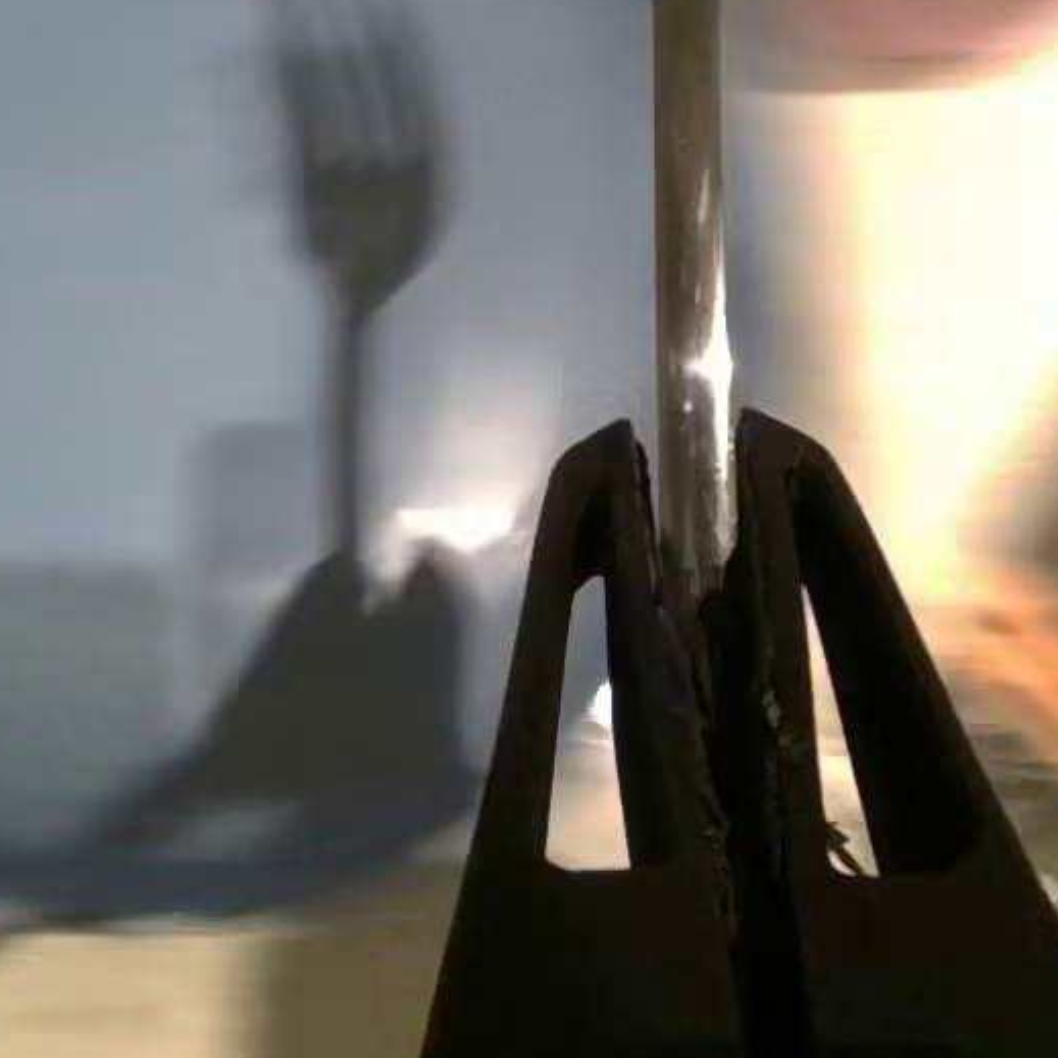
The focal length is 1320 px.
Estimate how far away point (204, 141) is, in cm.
22.4
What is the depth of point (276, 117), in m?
0.225
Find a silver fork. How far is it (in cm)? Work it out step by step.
Position in the image: (351, 56)
Edge pixels: (298, 239), (440, 221)
Span in the image = √((440 - 298)² + (239 - 221)²) = 143 px
Physical span ≈ 2.4 cm
Depth = focal length · physical span / span in the image = 1320 · 2.4 / 143 = 22.2 cm
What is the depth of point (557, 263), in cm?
22.9
